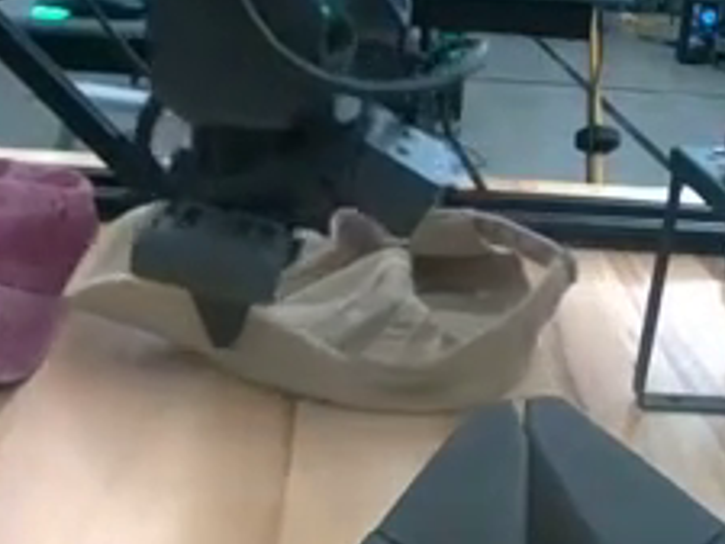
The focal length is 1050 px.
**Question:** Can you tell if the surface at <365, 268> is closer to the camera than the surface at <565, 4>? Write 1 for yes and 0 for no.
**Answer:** 1

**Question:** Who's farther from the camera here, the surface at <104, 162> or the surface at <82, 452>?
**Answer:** the surface at <104, 162>

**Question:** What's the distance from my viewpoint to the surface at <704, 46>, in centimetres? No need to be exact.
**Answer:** roughly 462 cm

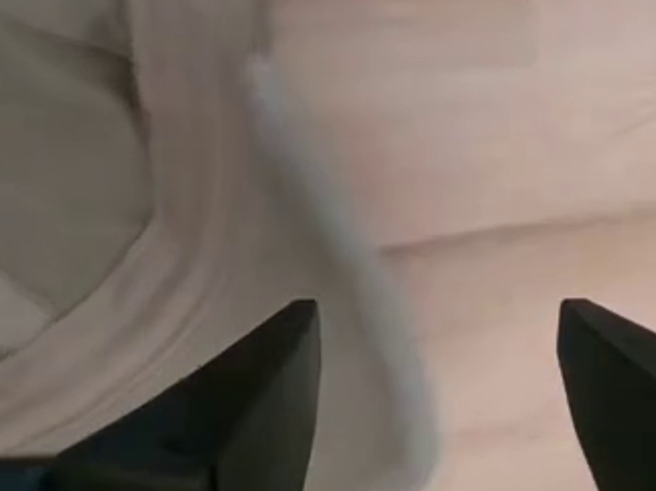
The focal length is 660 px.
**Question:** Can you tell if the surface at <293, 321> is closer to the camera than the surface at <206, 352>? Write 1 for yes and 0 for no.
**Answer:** 1

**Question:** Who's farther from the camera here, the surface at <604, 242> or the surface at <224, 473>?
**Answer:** the surface at <604, 242>

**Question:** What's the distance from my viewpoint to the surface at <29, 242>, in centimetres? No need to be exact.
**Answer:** roughly 17 cm

